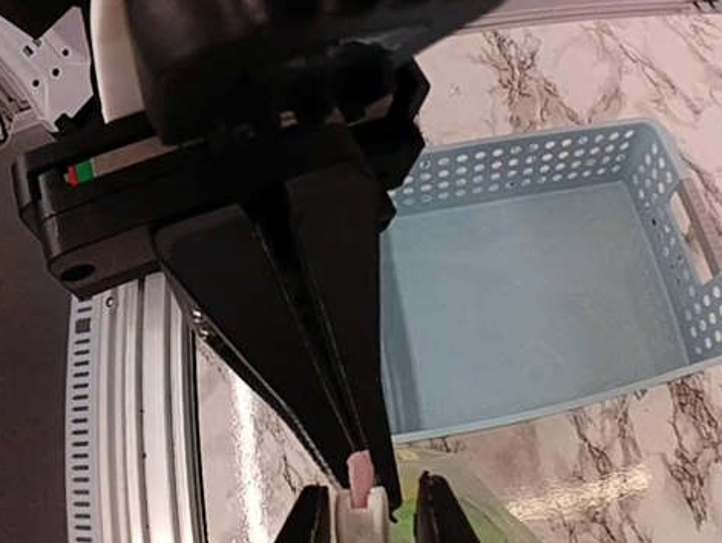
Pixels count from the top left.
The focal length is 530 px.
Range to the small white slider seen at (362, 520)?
About 10.9 cm.
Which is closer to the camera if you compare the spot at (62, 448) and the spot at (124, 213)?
The spot at (124, 213), by the look of it.
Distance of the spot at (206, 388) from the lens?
Estimated at 42.6 cm.
